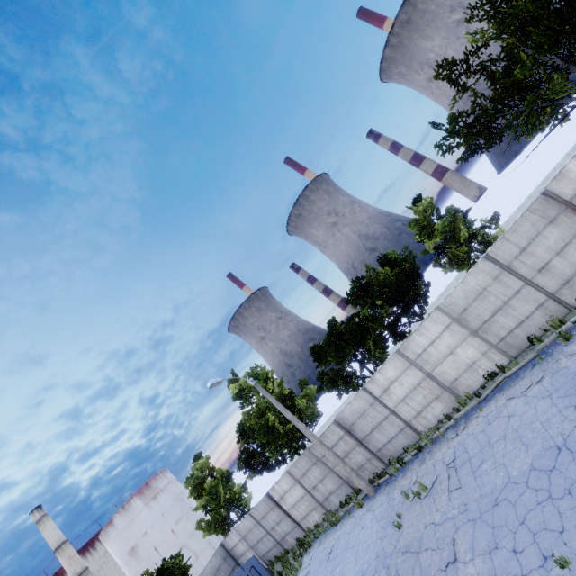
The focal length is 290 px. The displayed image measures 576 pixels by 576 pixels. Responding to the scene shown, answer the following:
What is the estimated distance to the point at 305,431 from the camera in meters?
16.2

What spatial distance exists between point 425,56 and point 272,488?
98149 mm

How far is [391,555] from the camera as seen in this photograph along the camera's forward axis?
10.6 meters

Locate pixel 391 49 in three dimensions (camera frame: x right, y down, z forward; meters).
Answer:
(27.70, -63.68, 76.75)

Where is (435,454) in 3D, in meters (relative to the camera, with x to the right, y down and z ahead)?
(6.47, 7.35, 12.67)

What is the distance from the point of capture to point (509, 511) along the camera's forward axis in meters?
7.70

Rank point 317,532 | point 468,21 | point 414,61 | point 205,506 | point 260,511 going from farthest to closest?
point 414,61
point 205,506
point 260,511
point 317,532
point 468,21

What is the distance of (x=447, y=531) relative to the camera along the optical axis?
29.9 ft

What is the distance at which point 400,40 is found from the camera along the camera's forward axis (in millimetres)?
74750

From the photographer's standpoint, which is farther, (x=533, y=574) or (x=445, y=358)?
(x=445, y=358)

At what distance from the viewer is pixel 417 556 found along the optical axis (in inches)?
374

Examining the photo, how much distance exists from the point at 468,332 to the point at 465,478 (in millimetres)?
5767

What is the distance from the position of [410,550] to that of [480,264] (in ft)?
36.0

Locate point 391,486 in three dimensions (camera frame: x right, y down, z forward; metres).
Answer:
(5.09, 9.71, 14.09)

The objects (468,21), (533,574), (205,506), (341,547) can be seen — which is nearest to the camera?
(533,574)

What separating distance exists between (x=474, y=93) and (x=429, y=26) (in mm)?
82733

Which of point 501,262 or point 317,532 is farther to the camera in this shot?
point 317,532

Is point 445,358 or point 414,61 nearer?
point 445,358

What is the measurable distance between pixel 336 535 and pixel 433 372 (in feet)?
34.9

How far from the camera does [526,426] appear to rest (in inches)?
364

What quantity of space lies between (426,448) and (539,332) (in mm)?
7172

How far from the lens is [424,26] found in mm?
71250

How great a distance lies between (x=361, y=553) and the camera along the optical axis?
41.0 feet
